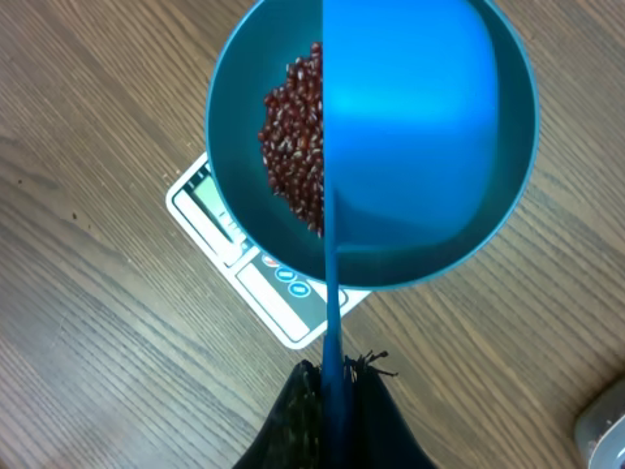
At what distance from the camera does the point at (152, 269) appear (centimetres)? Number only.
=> 34.1
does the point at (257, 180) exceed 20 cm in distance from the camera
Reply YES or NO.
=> YES
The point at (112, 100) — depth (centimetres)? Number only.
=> 34.0
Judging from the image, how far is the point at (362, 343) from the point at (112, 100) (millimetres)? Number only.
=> 269
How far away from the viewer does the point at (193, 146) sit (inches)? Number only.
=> 13.0
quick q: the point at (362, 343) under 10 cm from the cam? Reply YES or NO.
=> NO
